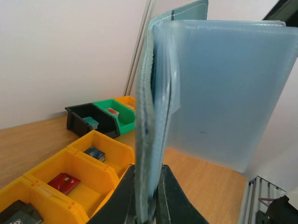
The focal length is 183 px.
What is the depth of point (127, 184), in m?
0.069
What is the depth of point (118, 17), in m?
0.742
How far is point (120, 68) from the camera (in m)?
0.895
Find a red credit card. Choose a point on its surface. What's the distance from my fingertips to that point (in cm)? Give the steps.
Where the fingertips would meet: at (148, 175), depth ~ 9.5 cm
Red credit card: at (65, 182), depth ~ 44.8 cm
Ahead = object depth - fingertip depth = 44.8 - 9.5 = 35.3 cm
Right of the fingertips ~ -20.4 cm
Down from the fingertips ~ 14.3 cm
Total distance = sqrt(ahead**2 + right**2 + down**2) = sqrt(35.3**2 + (-20.4)**2 + 14.3**2) = 43.2 cm
